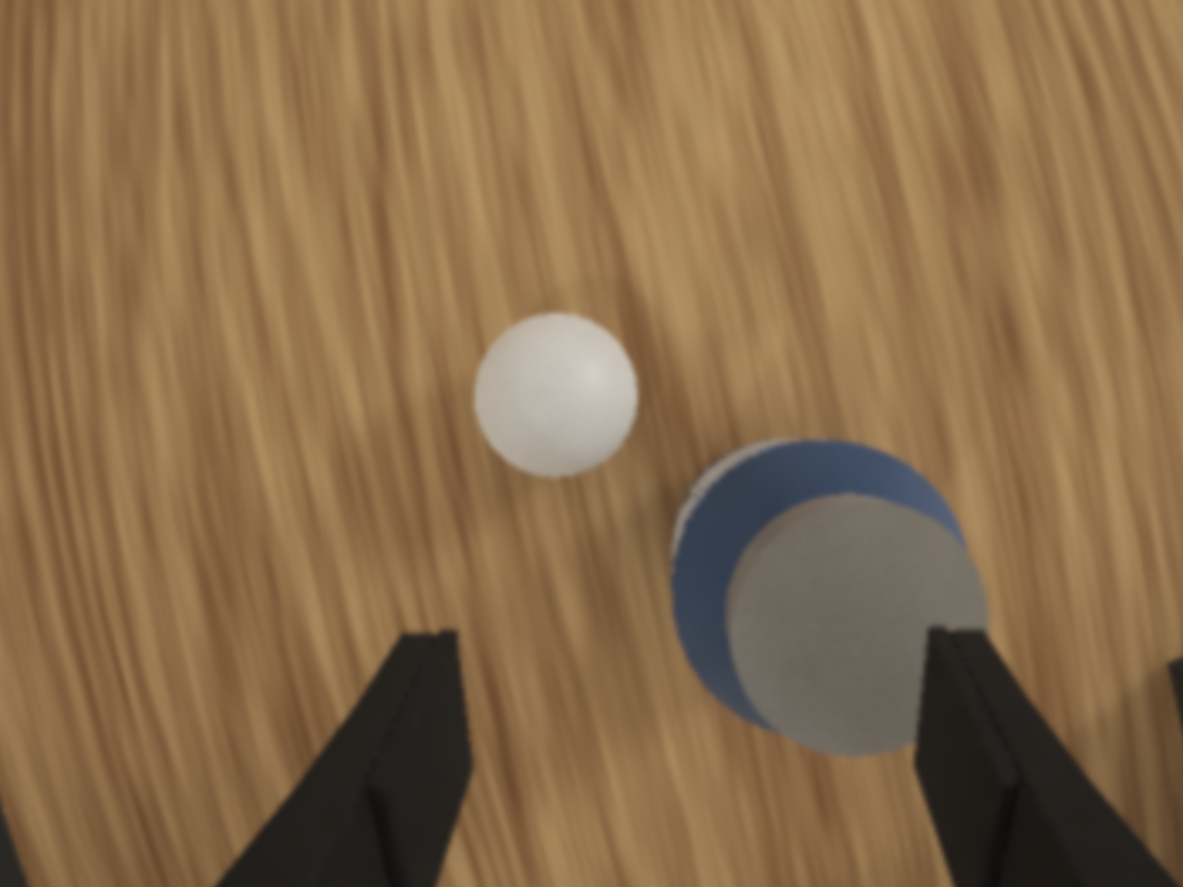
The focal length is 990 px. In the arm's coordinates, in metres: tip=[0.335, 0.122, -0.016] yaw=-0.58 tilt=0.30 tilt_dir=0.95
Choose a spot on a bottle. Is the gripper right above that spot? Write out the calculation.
Bottle: at (820, 588)
Going straight down, the gripper lands at: (689, 635)
Gap right in the image ≈ 0.015 m
Gap up in the image ≈ 0.010 m
Image right, in the arm's axes = (cos(yaw), sin(yaw)) = (cos(-0.58), sin(-0.58)) = (0.836, -0.548)
Image up, in the arm's axes = (-sin(yaw), cos(yaw)) = (0.548, 0.836)
Move = gap right * image right + gap up * image up = 0.015 * (0.836, -0.548) + 0.010 * (0.548, 0.836) = (0.018, 0.000) m
Goal = tip + move = (0.335, 0.122) + (0.018, 0.000) = (0.353, 0.122) m
Length of the move = sqrt(0.018^2 + 0.000^2) = 0.018 m
Lined up (within 0.02 m)? 0.018 < 0.02, so yes
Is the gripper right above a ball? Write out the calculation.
Ball: at (554, 396)
Going straight down, the gripper lands at: (689, 635)
Gap right in the image ≈ -0.023 m
Gap up in the image ≈ 0.035 m
Image right, in the arm's axes = (cos(yaw), sin(yaw)) = (cos(-0.58), sin(-0.58)) = (0.836, -0.548)
Image up, in the arm's axes = (-sin(yaw), cos(yaw)) = (0.548, 0.836)
Move = gap right * image right + gap up * image up = -0.023 * (0.836, -0.548) + 0.035 * (0.548, 0.836) = (0.000, 0.042) m
Goal = tip + move = (0.335, 0.122) + (0.000, 0.042) = (0.335, 0.164) m
Length of the move = sqrt(0.000^2 + 0.042^2) = 0.042 m
Lined up (within 0.02 m)? 0.042 >= 0.02, so no
